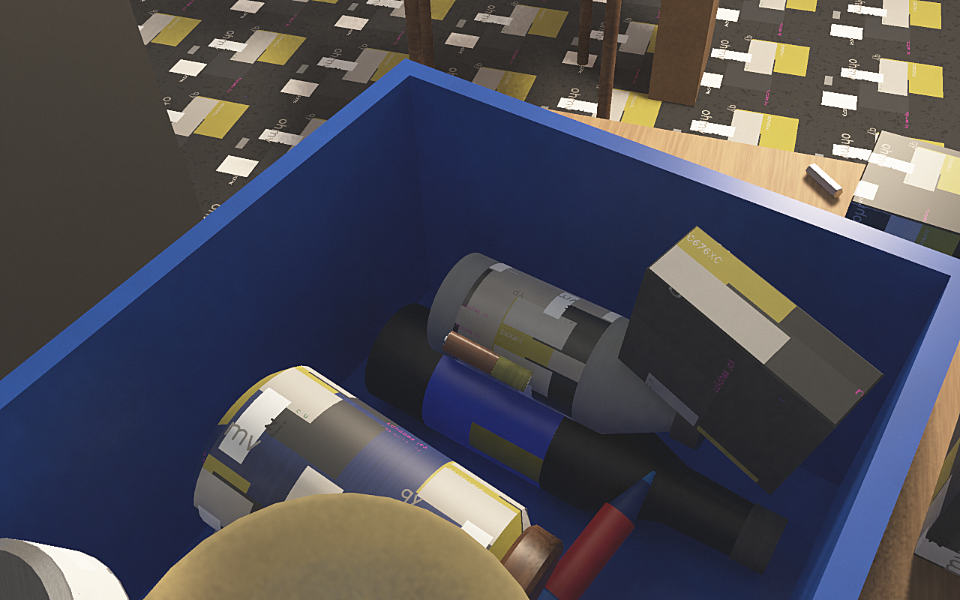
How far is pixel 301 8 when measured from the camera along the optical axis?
7.933 ft

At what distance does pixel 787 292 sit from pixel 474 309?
149mm

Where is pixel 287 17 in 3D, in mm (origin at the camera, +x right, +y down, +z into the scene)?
(-515, -757, 2388)

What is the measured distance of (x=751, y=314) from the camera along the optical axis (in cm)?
32.7

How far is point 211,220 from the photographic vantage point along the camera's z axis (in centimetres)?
40.0

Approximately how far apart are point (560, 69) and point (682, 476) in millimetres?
1870

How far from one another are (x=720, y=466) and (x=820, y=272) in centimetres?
14.5

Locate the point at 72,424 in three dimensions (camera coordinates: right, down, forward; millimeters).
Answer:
(-168, 51, 366)

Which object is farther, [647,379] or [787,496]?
[787,496]

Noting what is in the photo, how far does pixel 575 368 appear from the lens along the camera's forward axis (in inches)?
16.25

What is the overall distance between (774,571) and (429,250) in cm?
27.4

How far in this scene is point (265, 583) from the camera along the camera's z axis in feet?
1.03

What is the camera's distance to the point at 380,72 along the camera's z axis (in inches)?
86.73

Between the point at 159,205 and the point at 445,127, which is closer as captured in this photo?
the point at 445,127

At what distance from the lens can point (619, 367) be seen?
1.332ft

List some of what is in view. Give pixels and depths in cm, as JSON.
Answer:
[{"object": "bottle", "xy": [560, 445], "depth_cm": 44.9}]

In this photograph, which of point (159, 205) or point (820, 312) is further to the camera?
point (159, 205)

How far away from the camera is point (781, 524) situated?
427 millimetres
